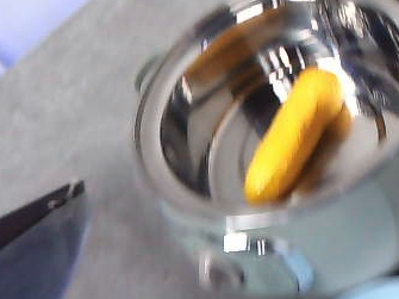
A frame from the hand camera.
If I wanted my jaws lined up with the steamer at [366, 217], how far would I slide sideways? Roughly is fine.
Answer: Right: 56 mm.
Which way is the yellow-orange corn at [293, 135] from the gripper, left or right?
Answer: Right.
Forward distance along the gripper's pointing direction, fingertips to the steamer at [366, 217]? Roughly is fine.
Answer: 171 mm.
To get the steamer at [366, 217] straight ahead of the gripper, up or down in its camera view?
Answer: Down.
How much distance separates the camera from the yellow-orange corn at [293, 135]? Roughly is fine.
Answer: 432 mm.
